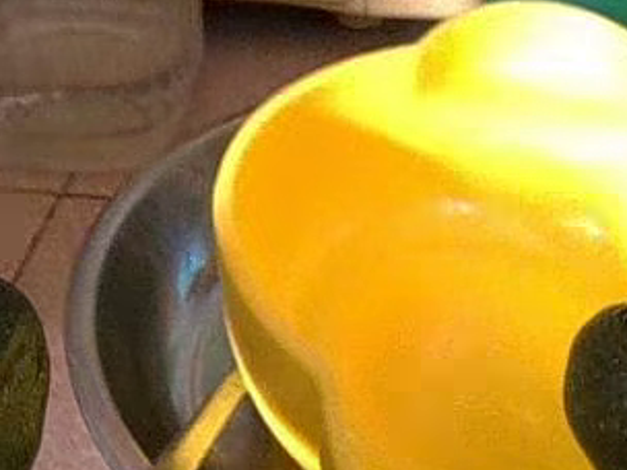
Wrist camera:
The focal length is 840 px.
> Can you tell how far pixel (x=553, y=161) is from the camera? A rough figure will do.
It's about 19 centimetres away.
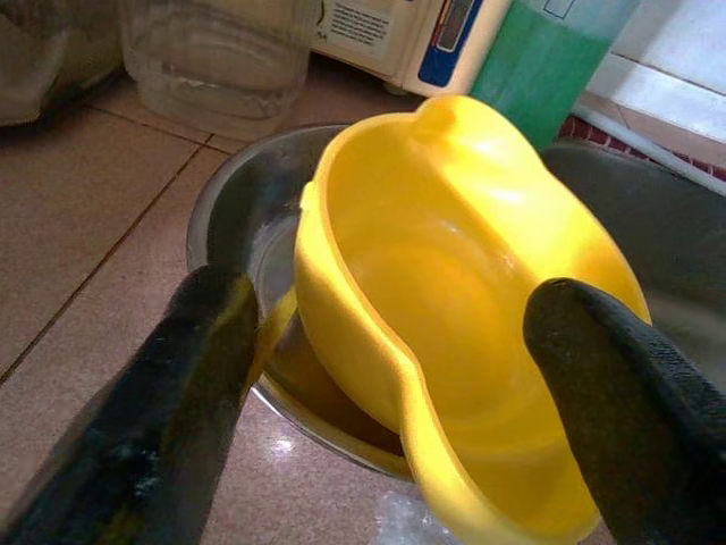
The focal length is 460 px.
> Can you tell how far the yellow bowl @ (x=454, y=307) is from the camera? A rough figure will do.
It's about 17 centimetres away.
